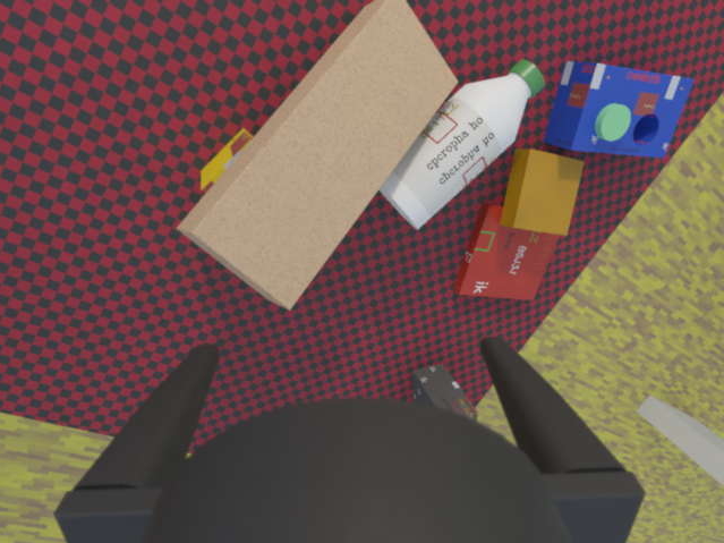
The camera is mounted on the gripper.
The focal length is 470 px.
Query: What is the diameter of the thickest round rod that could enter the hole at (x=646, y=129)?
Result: 30 millimeters
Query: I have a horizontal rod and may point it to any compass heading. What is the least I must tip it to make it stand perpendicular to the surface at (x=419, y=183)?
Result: 68°
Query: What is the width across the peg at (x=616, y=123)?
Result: 31 millimeters
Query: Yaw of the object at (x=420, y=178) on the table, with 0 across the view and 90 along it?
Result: 40°
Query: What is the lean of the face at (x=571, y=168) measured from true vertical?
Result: 77°
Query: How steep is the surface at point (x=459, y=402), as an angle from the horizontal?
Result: 90°
